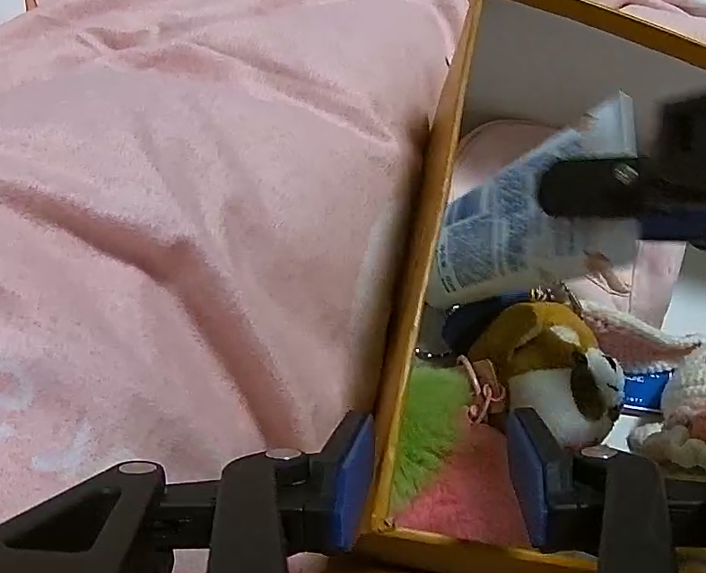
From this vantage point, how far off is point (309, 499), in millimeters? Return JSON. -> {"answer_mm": 102}
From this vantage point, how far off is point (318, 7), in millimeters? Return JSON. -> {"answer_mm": 309}
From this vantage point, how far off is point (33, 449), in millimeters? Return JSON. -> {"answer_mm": 136}
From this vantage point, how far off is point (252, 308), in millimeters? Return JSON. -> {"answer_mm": 201}
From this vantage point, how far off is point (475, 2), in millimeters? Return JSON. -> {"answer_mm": 240}
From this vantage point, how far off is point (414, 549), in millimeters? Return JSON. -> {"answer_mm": 170}
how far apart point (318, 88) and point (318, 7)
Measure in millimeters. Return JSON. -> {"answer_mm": 73}
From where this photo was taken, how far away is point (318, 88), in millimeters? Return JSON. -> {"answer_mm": 262}
